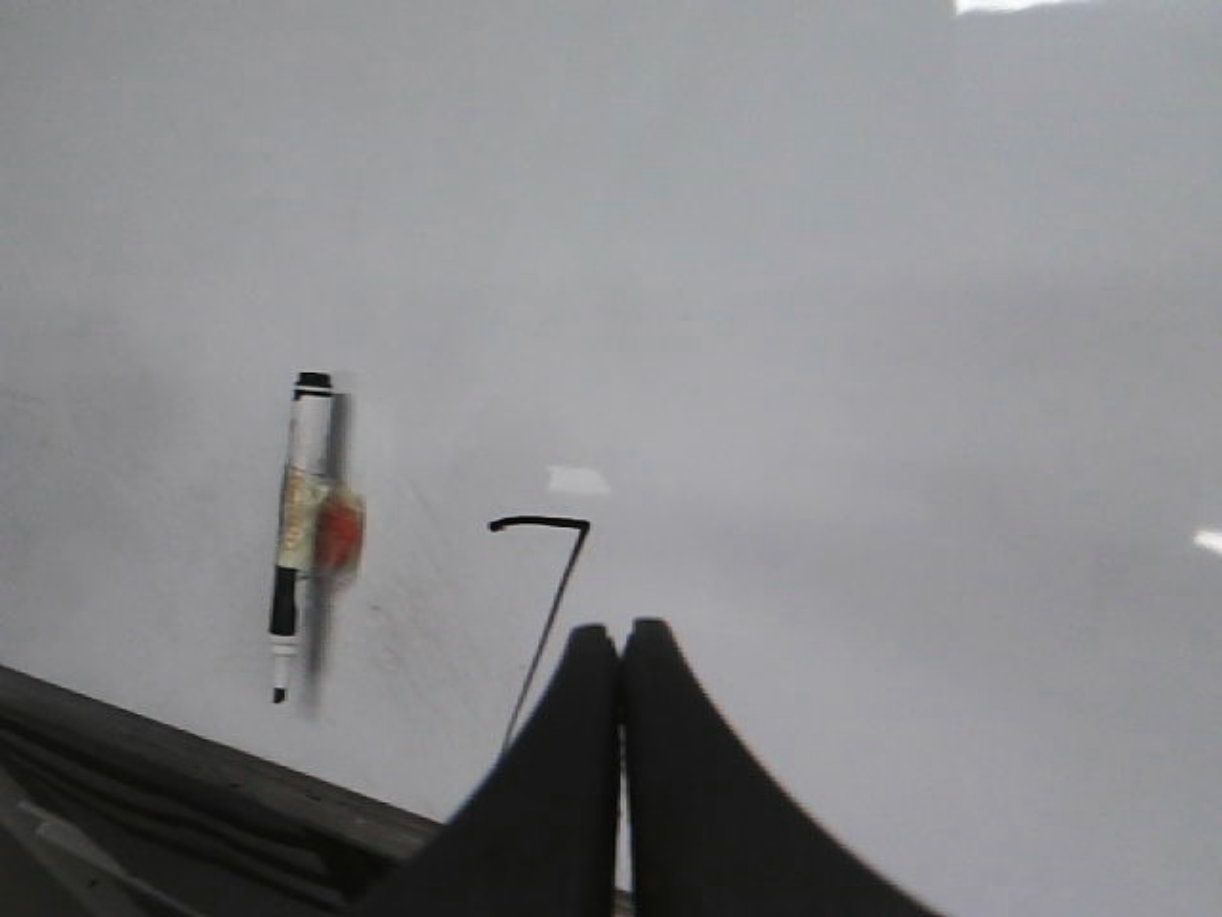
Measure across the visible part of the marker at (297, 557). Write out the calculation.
Physical size ≈ 13.8 cm
Edge pixels: (281, 702), (319, 372)
Apparent size = √((319 - 281)² + (702 - 372)²) = 332 px
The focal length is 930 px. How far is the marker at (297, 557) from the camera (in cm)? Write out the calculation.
Depth = focal length × physical size / apparent size = 930 × 13.8 / 332 = 38.7 cm
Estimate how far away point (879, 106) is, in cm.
29.9
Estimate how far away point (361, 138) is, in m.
0.406
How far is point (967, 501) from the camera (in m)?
0.284
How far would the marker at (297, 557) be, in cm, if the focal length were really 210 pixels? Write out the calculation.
Depth = focal length × physical size / apparent size = 210 × 13.8 / 332 = 8.7 cm
